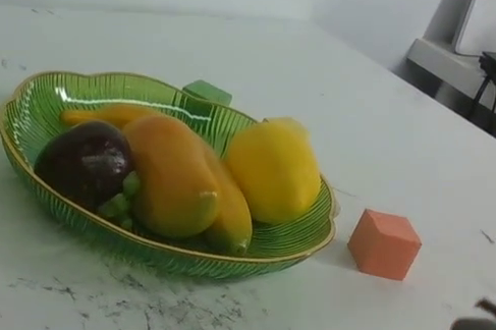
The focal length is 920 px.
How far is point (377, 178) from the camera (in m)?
0.825
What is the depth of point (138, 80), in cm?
74.7
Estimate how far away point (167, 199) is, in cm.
58.2
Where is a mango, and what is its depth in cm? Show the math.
Pixel: (178, 199)
Edges: (139, 180), (212, 171)
Apparent size = √((212 - 139)² + (180 - 171)²) = 74 px
Actual size ≈ 4.7 cm
Distance from the camera = focal length · actual size / apparent size = 920 · 4.7 / 74 = 58.4 cm
